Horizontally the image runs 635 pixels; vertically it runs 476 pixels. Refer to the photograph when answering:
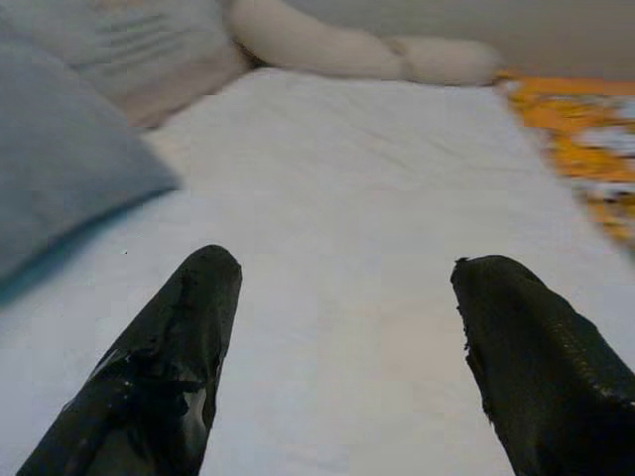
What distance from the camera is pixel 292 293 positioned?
0.409m

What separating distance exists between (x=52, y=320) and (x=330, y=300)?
0.254 meters

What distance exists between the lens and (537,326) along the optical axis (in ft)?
0.229

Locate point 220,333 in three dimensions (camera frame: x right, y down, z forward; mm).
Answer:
(-19, 19, 82)

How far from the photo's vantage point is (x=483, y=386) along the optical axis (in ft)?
0.286

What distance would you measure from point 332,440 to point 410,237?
0.274 metres

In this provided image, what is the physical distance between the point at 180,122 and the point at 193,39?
0.248 meters

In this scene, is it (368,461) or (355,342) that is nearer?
(368,461)

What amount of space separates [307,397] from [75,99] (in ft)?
1.309

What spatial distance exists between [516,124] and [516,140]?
8.1 centimetres

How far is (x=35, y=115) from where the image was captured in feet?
1.330

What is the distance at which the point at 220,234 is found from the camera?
48.3cm

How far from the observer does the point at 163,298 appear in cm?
7.5

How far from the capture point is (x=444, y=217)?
541mm

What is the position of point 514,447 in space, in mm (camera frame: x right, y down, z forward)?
(37, 38, 74)

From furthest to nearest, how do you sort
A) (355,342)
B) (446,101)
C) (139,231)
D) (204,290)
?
(446,101) → (139,231) → (355,342) → (204,290)

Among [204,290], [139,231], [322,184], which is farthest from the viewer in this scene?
[322,184]

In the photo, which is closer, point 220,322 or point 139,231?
point 220,322

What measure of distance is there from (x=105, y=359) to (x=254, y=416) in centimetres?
26.7

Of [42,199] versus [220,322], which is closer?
[220,322]

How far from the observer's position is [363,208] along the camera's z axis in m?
0.551

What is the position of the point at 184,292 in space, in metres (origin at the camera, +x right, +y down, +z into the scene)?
(-0.024, 0.010, 0.076)

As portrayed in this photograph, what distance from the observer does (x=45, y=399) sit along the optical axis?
1.034 ft
